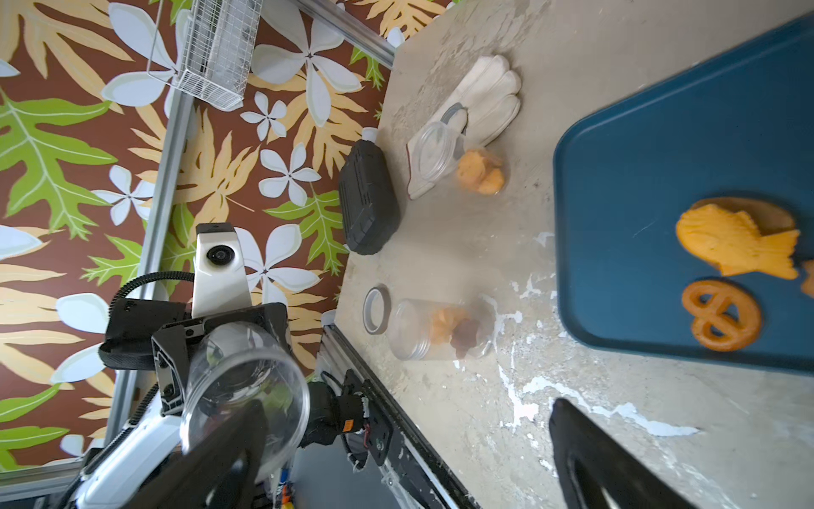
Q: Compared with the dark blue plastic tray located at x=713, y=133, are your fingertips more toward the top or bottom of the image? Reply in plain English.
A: The fingertips are nearer the bottom of the image than the dark blue plastic tray located at x=713, y=133.
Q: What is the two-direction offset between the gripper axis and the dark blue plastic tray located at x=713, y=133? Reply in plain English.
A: In the tool frame, pointing the fingers straight at the dark blue plastic tray located at x=713, y=133 calls for a shift of 9.6 inches right and 2.6 inches up.
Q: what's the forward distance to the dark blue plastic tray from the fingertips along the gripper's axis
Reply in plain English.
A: Measured along the approach axis, the fingertips are short of the dark blue plastic tray by 7.2 inches.
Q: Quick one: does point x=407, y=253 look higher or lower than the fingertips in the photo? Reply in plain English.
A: In the photo, point x=407, y=253 appears higher than the fingertips.
